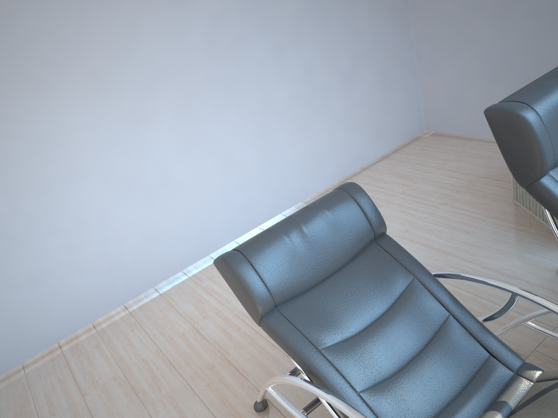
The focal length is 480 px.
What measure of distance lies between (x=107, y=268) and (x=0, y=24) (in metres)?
1.65

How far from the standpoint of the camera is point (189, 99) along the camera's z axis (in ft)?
11.4

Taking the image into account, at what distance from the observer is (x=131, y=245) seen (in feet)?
11.4

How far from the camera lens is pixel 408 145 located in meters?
4.86

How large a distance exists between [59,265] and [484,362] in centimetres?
264

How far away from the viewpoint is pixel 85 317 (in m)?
3.39

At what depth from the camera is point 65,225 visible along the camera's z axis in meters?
3.17

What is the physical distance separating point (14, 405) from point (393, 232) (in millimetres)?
2707

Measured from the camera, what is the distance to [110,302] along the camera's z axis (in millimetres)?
3473

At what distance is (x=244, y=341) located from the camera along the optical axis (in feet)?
9.49

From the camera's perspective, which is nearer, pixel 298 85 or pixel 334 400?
pixel 334 400

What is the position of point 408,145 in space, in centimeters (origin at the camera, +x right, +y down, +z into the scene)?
(131, -64, 487)

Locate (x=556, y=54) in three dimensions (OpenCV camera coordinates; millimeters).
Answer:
(2080, -1160, 3628)

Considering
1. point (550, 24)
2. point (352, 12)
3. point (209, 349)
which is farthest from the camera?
point (352, 12)

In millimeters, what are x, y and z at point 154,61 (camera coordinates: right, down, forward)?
(-839, -994, 3258)

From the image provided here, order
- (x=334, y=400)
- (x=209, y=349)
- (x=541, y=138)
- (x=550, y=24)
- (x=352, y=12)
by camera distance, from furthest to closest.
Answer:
1. (x=352, y=12)
2. (x=550, y=24)
3. (x=209, y=349)
4. (x=541, y=138)
5. (x=334, y=400)

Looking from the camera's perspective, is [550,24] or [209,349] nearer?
[209,349]

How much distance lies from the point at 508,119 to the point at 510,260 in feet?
4.82

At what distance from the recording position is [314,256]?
2001 millimetres

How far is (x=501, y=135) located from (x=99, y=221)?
8.43ft

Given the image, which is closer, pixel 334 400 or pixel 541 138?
pixel 334 400

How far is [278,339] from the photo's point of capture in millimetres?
1822

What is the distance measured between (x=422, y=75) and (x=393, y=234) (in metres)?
2.00
